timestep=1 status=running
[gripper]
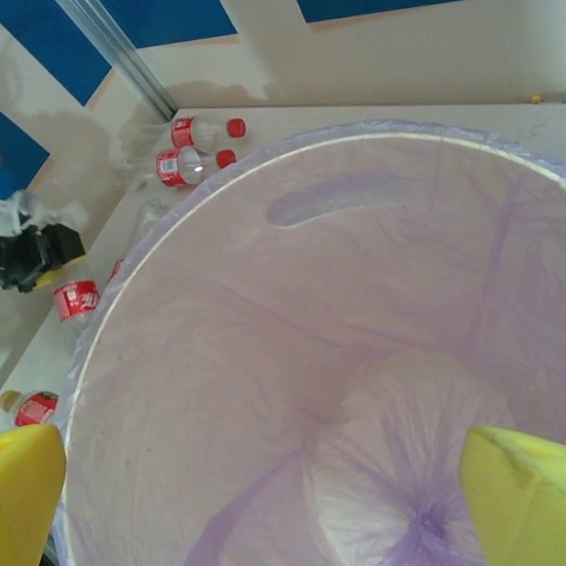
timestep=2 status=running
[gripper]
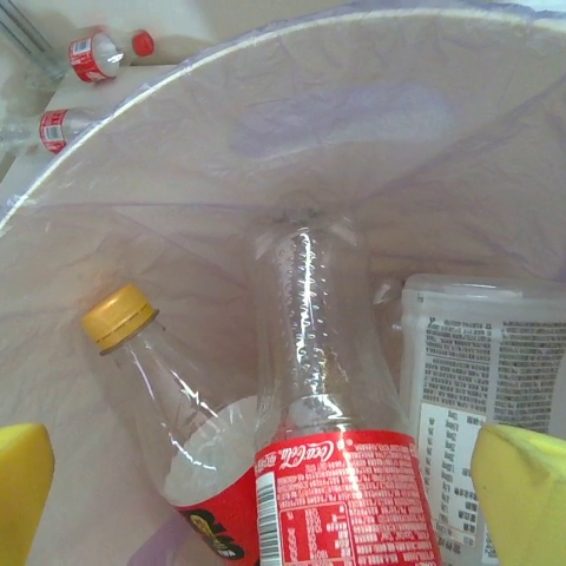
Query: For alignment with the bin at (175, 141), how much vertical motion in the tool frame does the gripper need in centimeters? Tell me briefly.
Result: It's 3.8 centimeters up.
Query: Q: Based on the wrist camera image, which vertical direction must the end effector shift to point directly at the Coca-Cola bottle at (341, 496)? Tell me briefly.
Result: Down in the wrist-cam view.
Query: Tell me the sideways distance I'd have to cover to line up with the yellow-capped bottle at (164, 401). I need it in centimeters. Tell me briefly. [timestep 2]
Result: 4.4 centimeters left, roughly.
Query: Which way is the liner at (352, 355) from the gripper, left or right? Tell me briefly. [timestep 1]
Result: Should be right.
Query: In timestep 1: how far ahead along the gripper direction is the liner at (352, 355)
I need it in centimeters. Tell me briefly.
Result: That'd be 28.6 centimeters.
